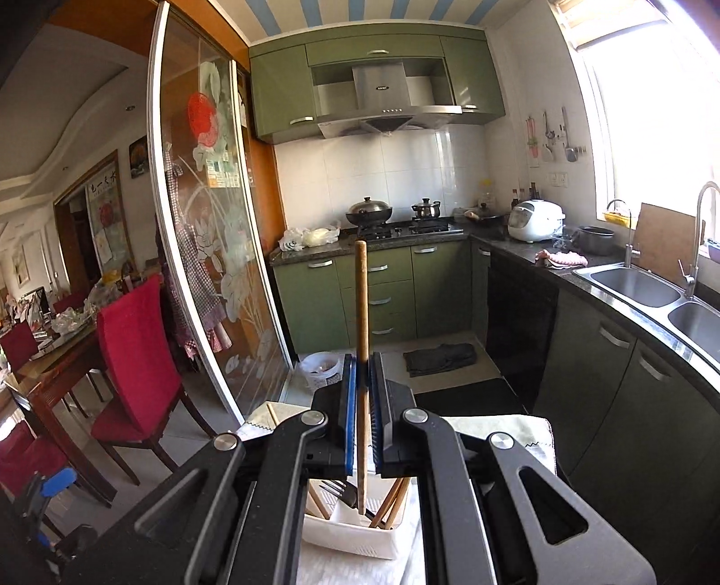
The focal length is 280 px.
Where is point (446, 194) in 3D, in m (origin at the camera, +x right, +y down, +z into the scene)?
(0.713, -0.822, 2.040)

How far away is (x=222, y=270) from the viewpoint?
112.4 cm

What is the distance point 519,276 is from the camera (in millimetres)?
1089

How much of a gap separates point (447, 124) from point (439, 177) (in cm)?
47.3

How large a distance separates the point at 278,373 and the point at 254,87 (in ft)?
6.305

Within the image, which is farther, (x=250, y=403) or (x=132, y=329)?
(x=250, y=403)

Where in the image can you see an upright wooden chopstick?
(361, 306)

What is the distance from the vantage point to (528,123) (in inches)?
52.00

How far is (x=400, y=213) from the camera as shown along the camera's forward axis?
2.083 m

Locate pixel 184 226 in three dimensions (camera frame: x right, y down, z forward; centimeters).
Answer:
(-62.4, -25.6, 83.8)

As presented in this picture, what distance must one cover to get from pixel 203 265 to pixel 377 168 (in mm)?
1536

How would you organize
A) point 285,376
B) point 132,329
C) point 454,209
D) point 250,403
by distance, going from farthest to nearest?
point 454,209 → point 285,376 → point 250,403 → point 132,329

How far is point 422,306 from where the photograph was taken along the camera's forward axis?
1.810m

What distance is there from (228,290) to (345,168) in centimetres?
135.5

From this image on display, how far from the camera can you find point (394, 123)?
1.617 metres

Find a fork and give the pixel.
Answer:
[340, 491]

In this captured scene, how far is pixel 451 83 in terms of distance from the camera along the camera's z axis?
1391 mm

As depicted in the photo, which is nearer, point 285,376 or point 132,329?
point 132,329

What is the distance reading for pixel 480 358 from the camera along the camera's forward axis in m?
1.662
